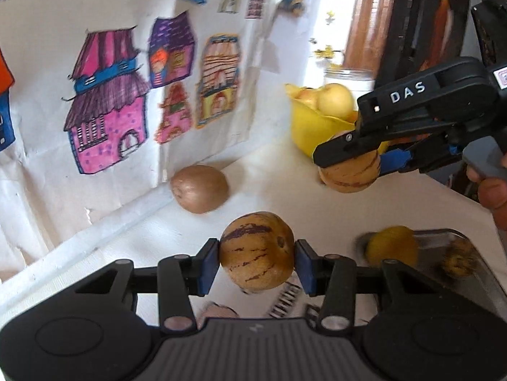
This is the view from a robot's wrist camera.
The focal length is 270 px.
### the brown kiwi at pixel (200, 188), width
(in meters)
I'd estimate 0.059 m.

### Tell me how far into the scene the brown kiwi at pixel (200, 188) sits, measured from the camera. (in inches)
Approximately 10.5 in.

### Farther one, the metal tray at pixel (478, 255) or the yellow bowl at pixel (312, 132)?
The yellow bowl lies farther out.

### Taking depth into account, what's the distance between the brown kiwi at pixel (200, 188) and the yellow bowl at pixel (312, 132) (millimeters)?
Roughly 207 mm in a straight line.

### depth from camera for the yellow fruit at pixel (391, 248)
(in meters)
That's 0.220 m.

